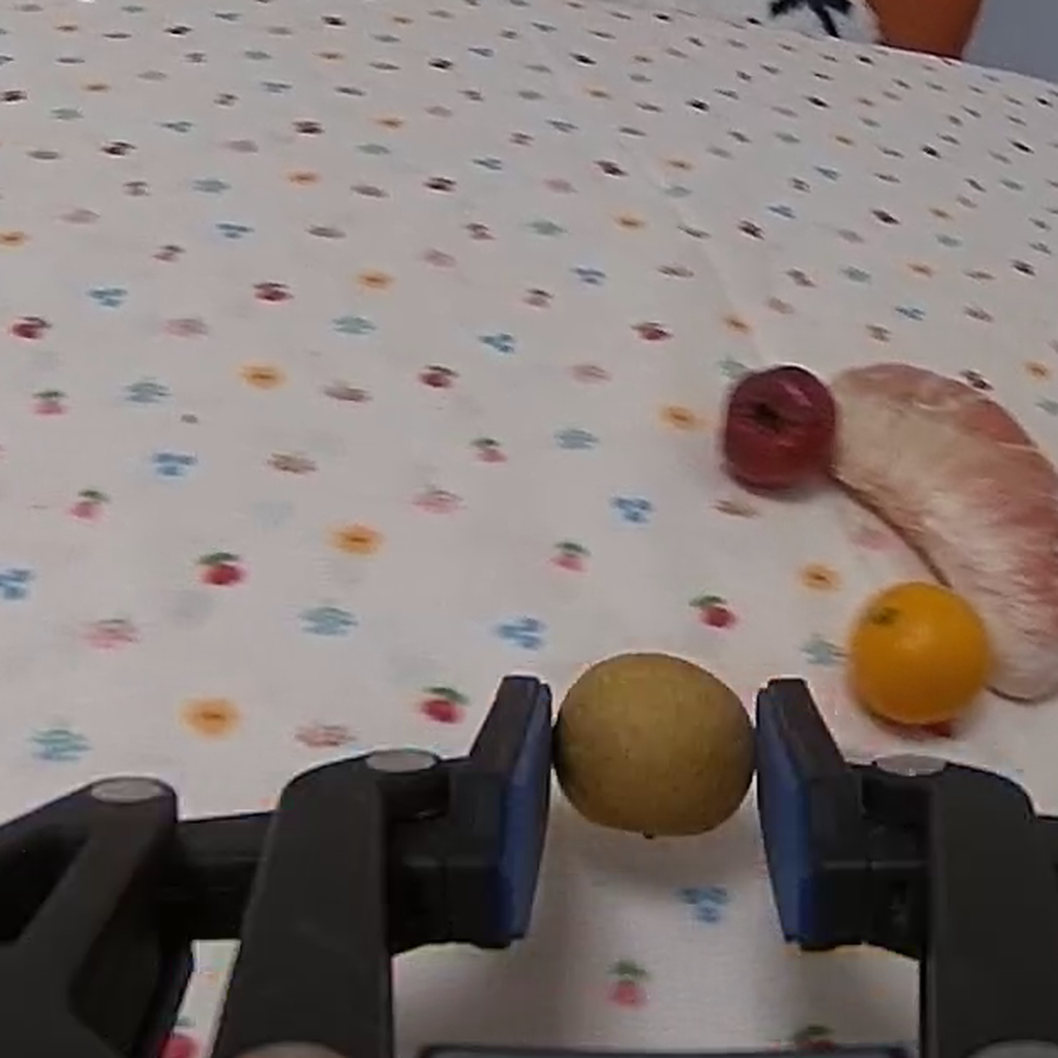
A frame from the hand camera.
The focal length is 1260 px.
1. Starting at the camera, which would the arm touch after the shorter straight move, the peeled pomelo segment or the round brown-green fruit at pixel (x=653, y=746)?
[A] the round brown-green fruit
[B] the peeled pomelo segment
A
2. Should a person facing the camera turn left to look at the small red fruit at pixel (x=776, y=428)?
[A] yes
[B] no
A
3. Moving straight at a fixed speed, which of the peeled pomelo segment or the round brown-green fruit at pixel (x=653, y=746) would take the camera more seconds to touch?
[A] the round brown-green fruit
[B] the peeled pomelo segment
B
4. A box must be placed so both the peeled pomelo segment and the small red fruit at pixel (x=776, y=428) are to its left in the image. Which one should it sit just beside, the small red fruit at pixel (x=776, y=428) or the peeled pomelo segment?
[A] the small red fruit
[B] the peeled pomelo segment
B
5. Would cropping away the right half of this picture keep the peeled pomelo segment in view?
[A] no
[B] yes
A
